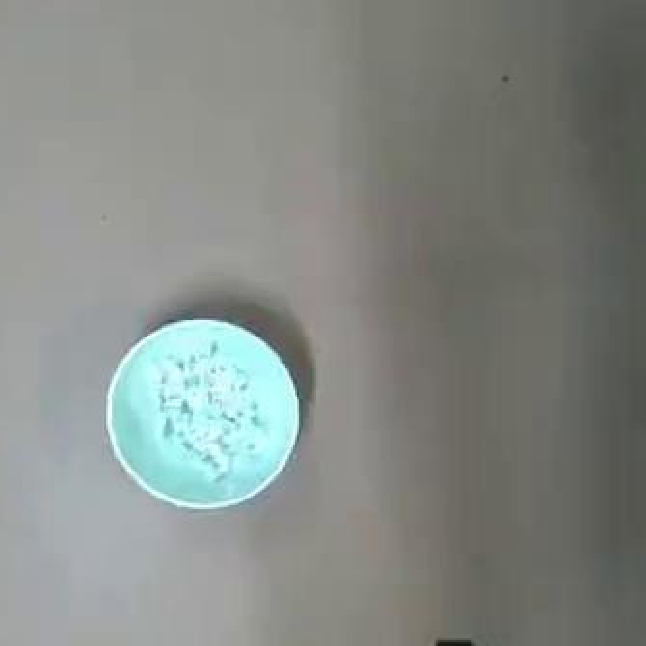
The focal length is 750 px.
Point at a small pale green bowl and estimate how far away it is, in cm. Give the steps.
Location: (162, 461)
Edge pixels: (107, 414), (299, 414)
Apparent span = 299 - 107 = 192 px
Actual span ~ 13.8 cm
Depth = focal length * actual span / apparent span = 750 * 13.8 / 192 = 53.9 cm
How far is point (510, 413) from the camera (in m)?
0.57
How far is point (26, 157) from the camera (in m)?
0.55
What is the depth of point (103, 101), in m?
0.54
